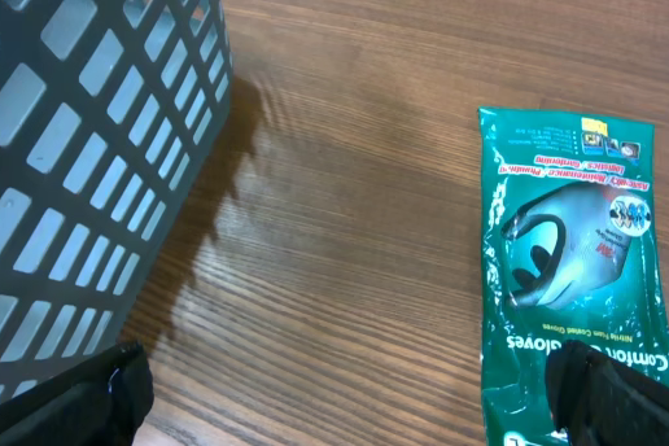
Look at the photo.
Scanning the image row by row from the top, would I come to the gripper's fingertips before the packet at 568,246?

no

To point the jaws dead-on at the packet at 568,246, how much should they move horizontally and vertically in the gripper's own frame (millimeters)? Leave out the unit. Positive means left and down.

(-155, 82)

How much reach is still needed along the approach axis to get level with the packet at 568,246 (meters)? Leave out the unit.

0.191

